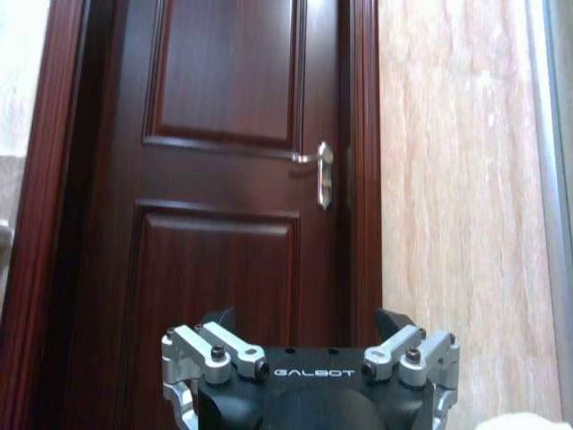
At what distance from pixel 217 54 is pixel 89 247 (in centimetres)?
52.9

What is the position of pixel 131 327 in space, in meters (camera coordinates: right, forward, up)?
(-0.408, 0.736, -0.208)

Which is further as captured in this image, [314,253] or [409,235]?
[314,253]

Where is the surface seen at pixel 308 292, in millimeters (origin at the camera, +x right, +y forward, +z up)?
(46, 813, -155)

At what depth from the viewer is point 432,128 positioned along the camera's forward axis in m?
0.827

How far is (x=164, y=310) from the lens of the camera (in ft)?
2.471

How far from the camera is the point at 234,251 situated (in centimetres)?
79.8

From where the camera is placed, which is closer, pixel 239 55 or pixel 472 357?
pixel 472 357

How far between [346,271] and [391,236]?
137 millimetres

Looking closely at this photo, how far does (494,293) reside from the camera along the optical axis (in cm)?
78.1

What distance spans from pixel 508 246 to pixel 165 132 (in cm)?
98.4

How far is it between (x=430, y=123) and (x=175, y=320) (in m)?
0.804

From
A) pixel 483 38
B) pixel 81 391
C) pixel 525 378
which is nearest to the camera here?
pixel 81 391

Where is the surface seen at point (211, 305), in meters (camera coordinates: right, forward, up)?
(-0.213, 0.774, -0.173)

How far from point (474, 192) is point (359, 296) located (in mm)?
412

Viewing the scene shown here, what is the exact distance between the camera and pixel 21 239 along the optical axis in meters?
0.621

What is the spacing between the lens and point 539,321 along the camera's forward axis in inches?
30.98

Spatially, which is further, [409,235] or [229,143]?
[229,143]

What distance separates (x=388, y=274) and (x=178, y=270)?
0.546 meters

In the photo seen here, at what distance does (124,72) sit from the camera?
0.814 m

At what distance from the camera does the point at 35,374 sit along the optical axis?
1.979 feet

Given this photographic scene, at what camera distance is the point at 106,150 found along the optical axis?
0.776 m

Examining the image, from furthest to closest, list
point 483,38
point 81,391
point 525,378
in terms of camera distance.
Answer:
point 483,38
point 525,378
point 81,391
